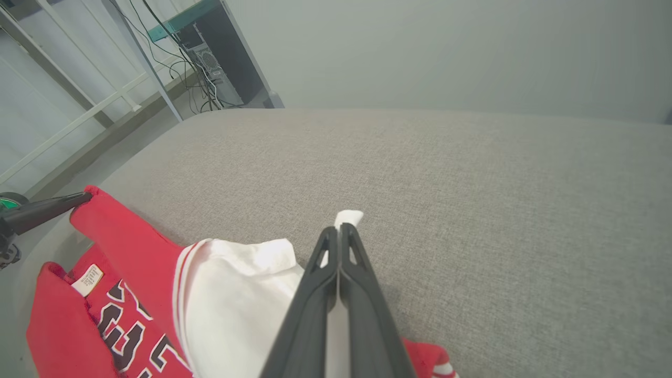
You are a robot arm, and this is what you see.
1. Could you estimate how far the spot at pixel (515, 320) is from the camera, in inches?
5.5
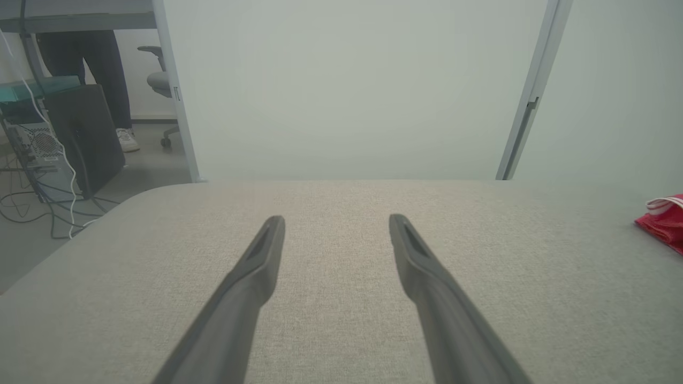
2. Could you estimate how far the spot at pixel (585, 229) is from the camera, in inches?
14.3
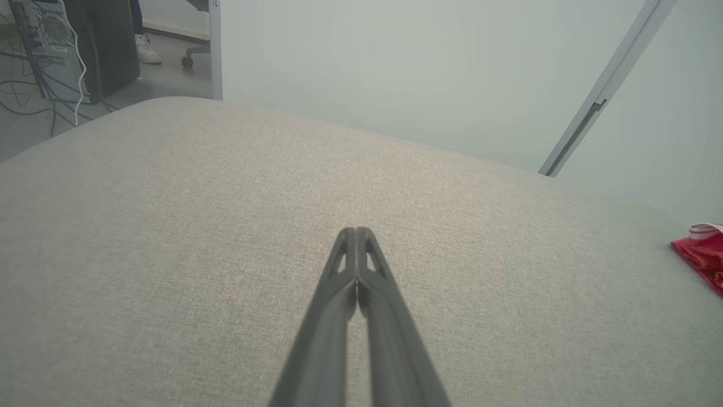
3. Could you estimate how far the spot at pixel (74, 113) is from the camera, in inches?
38.1
